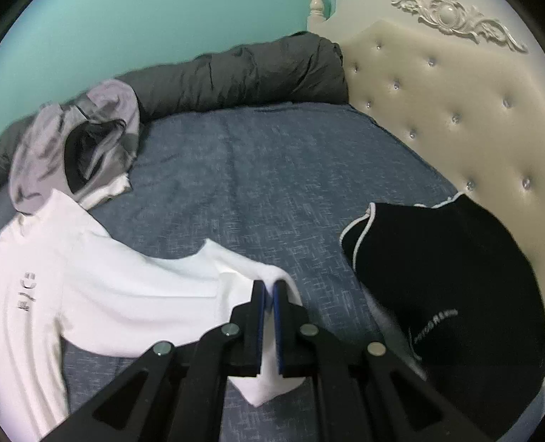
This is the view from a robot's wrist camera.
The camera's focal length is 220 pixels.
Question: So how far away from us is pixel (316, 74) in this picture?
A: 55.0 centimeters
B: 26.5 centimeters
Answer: A

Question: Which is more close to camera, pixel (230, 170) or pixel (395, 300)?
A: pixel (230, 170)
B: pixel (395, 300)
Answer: B

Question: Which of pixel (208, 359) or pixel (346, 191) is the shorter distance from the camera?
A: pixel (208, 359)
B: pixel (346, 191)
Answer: A

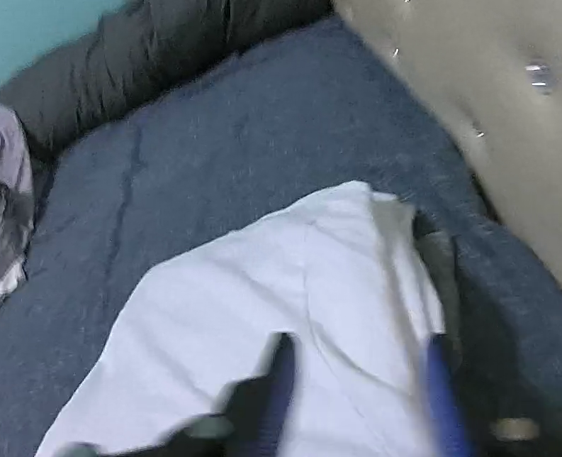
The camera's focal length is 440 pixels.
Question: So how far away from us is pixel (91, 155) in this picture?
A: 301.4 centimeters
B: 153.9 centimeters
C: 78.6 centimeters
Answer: C

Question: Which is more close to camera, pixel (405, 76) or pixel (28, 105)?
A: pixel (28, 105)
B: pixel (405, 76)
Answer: B

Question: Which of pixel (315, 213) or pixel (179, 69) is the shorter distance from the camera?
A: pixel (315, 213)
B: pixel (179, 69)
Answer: A

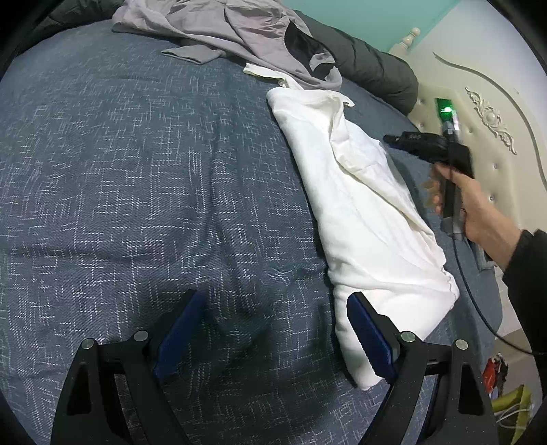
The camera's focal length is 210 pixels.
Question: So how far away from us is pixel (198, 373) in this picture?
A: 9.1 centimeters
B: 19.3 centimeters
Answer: A

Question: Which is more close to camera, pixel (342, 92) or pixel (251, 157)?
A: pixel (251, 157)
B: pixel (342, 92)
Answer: A

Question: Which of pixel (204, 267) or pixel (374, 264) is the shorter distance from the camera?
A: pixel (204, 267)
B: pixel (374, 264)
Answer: A

